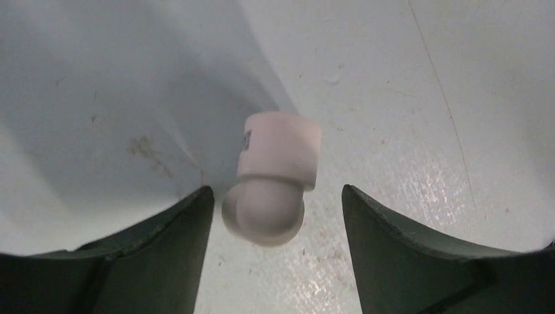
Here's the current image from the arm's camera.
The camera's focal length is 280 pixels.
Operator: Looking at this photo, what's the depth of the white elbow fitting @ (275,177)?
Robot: The white elbow fitting @ (275,177) is at a depth of 11.9 cm.
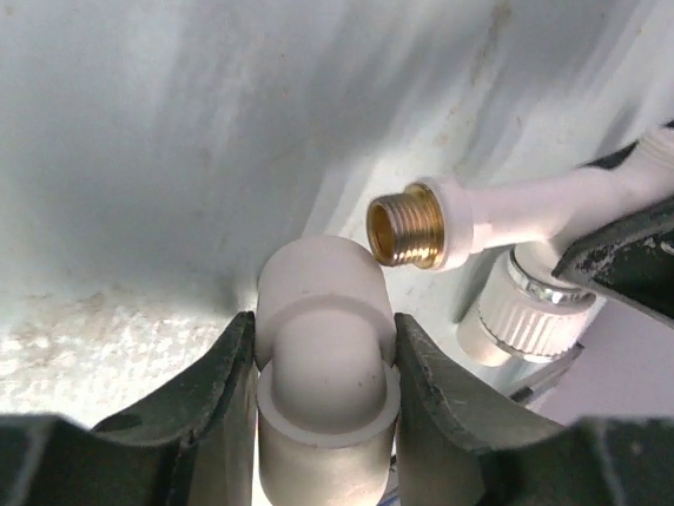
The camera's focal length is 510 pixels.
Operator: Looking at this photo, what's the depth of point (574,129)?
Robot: Point (574,129) is at a depth of 25.3 cm.
